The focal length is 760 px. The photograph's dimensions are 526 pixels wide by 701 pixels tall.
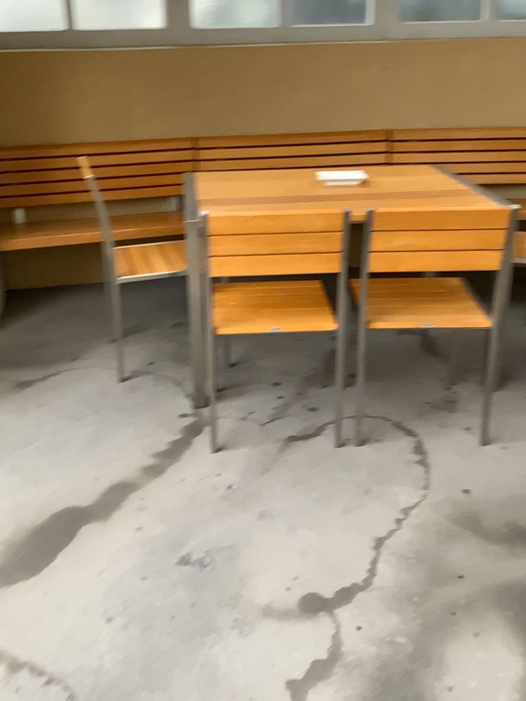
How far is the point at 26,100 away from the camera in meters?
3.79

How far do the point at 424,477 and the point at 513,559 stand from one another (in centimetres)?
44

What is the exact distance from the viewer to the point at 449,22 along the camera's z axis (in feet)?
13.4

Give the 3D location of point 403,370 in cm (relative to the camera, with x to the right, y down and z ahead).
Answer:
(59, 8, 319)

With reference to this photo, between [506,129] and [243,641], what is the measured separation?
3277 millimetres

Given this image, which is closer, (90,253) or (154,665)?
(154,665)

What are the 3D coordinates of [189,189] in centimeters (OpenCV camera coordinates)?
(-24, -53, 245)

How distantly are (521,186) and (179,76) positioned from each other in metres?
1.87

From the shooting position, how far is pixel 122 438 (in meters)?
2.70

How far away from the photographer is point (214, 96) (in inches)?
159

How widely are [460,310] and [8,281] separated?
8.17ft

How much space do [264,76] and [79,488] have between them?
2600mm

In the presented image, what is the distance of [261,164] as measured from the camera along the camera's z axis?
3989mm

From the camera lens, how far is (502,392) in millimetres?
3030

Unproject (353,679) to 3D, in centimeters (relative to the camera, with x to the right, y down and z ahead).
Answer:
(20, 73, 173)

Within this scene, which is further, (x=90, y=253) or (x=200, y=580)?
(x=90, y=253)

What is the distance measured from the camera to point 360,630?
1.86 metres

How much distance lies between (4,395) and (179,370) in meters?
0.71

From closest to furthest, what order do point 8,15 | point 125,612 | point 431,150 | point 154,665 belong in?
1. point 154,665
2. point 125,612
3. point 8,15
4. point 431,150

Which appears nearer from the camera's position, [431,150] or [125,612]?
[125,612]

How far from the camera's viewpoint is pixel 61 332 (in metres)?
3.62

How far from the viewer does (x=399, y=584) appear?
6.58ft

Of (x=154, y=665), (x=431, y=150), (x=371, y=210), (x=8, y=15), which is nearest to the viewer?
(x=154, y=665)
